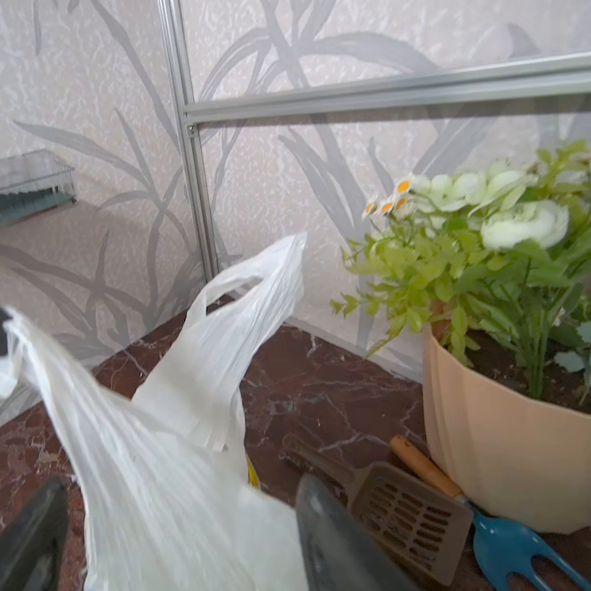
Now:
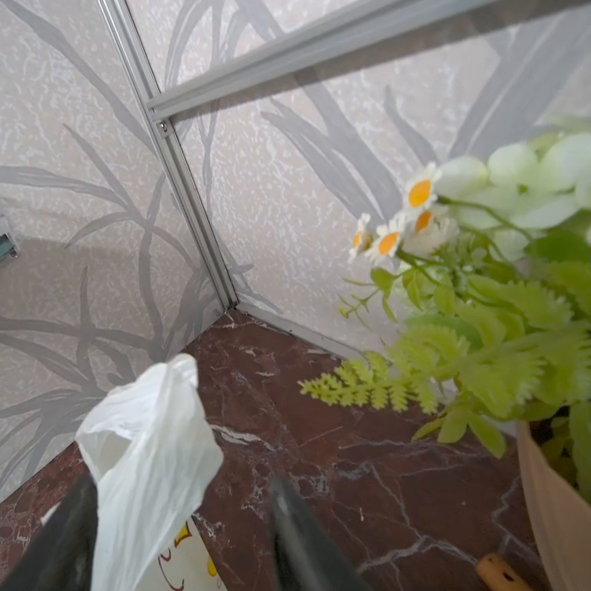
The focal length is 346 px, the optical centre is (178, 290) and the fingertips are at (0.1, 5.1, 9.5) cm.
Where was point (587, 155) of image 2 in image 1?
[472, 182]
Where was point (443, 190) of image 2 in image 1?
[413, 186]
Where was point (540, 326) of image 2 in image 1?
[446, 252]
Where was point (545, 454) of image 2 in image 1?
[438, 342]
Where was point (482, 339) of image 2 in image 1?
[423, 254]
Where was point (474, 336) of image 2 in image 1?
[419, 254]
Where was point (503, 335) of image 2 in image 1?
[431, 254]
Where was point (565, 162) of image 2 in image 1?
[463, 185]
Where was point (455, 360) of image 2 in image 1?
[412, 261]
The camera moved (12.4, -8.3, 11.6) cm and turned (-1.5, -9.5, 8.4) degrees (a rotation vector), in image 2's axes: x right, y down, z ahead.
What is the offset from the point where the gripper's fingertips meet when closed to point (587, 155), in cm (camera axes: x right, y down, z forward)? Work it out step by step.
Match in image 1: (472, 182)
Lens distortion: small, but non-square pixels can throw off triangulation
Depth by eye ≈ 12.7 cm
Right of the camera ≈ 15.1 cm
Down from the camera ≈ -4.6 cm
From the fingertips = (right, down, depth) - fingertips = (15.1, -4.6, 12.7) - (0.1, 5.1, 9.5) = (15.0, -9.7, 3.2) cm
Between the fingers? no
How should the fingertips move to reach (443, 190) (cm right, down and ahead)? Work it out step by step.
Match in image 1: (413, 186)
Lens distortion: small, but non-square pixels can throw off triangulation
Depth by eye ≈ 13.8 cm
Right of the camera ≈ 10.6 cm
Down from the camera ≈ -3.8 cm
From the fingertips = (right, down, depth) - fingertips = (10.6, -3.8, 13.8) - (0.1, 5.1, 9.5) = (10.5, -8.9, 4.3) cm
Between the fingers? no
